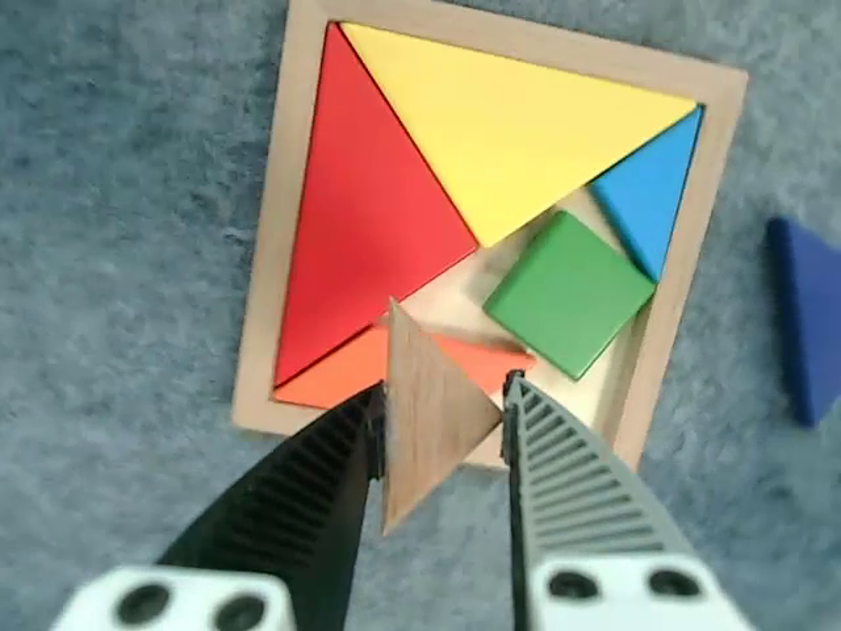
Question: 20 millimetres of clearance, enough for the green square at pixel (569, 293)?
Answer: no

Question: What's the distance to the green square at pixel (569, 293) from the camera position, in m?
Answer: ~0.165 metres

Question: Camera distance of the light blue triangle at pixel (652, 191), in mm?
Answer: ~163 millimetres

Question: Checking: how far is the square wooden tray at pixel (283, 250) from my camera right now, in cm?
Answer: ~15.9 centimetres

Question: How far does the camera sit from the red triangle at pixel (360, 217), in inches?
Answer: ~6.2 inches

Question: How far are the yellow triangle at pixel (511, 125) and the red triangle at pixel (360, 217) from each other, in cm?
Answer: ~4.6 centimetres

